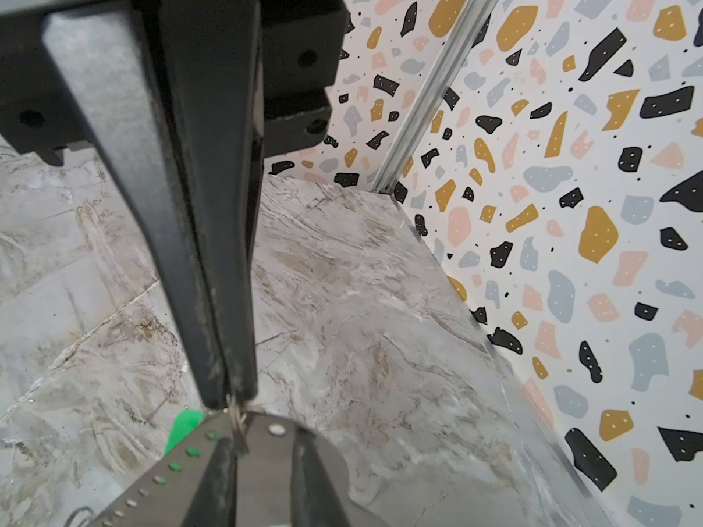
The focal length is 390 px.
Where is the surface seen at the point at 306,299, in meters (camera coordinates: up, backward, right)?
(-0.043, -0.507, -0.061)

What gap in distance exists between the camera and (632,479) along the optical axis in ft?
1.673

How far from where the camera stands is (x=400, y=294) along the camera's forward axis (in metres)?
0.608

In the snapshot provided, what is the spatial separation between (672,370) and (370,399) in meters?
0.303

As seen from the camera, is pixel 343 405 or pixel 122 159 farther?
pixel 343 405

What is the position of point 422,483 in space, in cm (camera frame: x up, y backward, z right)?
(-19.3, -41.1, 6.1)

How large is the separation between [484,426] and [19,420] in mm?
467

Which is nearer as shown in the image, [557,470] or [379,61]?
[557,470]

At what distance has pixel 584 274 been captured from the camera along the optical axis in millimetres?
557

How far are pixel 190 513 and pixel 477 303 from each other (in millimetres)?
647

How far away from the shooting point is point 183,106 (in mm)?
73

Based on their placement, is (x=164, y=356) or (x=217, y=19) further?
(x=164, y=356)

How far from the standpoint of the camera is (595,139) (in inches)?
21.72

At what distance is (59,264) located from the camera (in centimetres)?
36.7

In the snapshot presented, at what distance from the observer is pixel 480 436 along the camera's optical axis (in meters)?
0.487

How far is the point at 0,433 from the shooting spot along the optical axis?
254mm

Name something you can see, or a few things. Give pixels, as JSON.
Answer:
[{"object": "small bright green tag", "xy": [184, 426]}, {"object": "keyring", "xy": [238, 427]}]

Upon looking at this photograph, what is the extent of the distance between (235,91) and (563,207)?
58.3 cm
